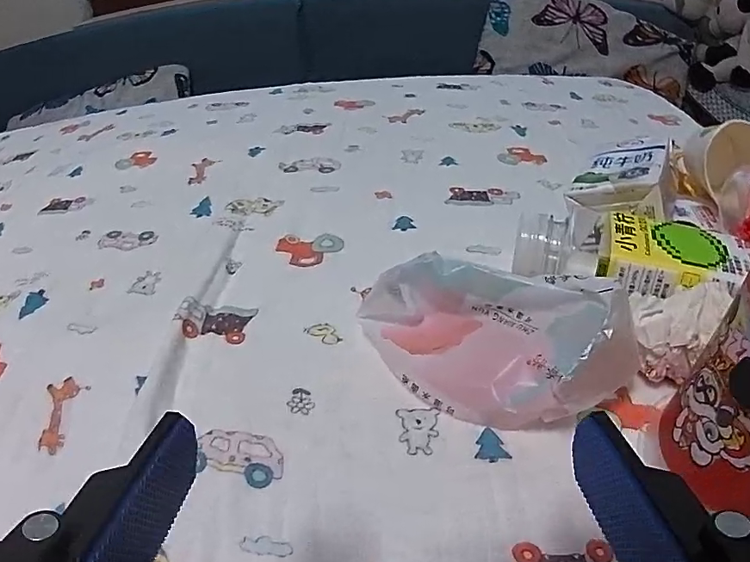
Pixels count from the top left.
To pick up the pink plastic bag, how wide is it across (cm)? 7.1
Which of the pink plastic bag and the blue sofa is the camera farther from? blue sofa
